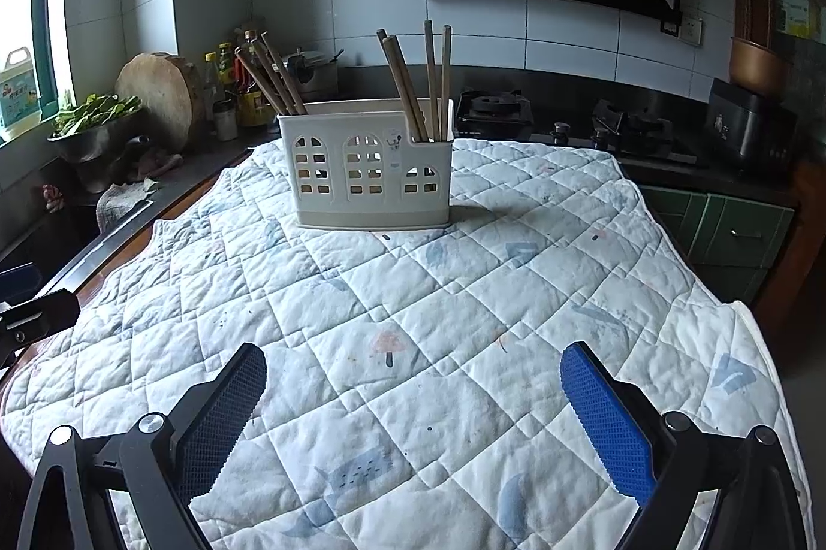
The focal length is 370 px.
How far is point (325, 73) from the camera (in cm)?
103.6
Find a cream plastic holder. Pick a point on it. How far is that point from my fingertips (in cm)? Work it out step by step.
Where the fingertips would meet: pixel (413, 345), depth: about 12.9 cm
Cream plastic holder: pixel (356, 169), depth: about 39.6 cm
Ahead = object depth - fingertip depth = 39.6 - 12.9 = 26.7 cm
Right of the fingertips: about -5.9 cm
Down from the fingertips: about -11.7 cm
Distance = sqrt(ahead^2 + right^2 + down^2) = sqrt(26.7^2 + (-5.9)^2 + (-11.7)^2) = 29.7 cm
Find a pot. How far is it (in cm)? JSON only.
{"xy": [313, 71], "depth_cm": 99.4}
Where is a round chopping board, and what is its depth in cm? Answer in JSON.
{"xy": [166, 85], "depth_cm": 69.5}
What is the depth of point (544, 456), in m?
0.198
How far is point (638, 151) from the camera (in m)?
0.766
